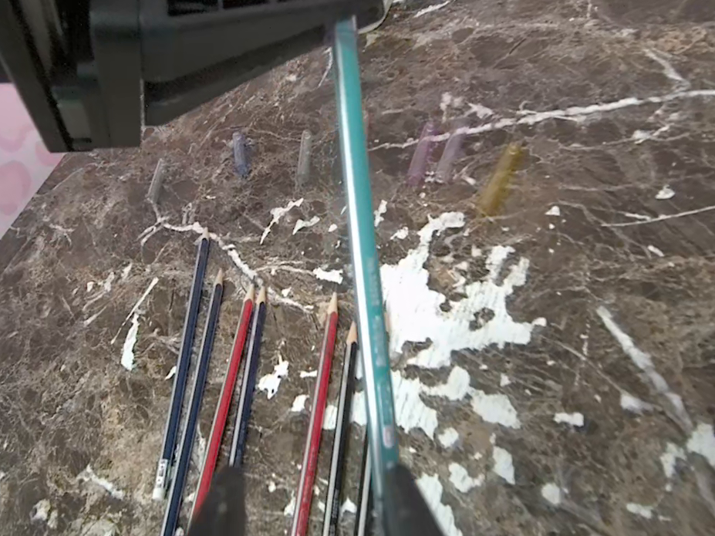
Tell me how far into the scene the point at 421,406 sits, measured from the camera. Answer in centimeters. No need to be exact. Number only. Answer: 27
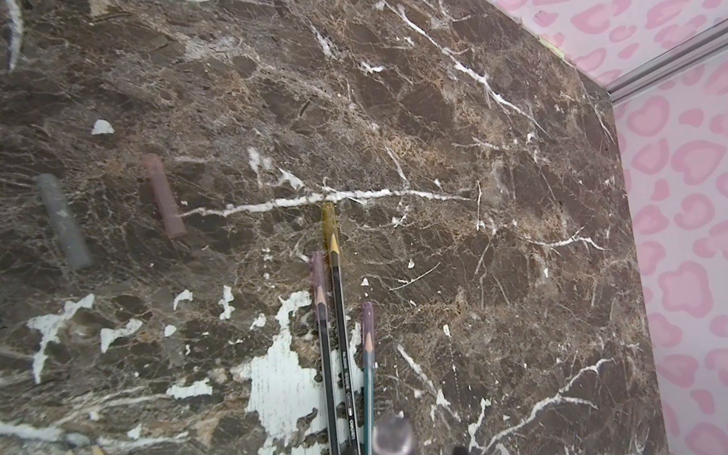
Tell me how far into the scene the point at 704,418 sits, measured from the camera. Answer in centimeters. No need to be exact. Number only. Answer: 53
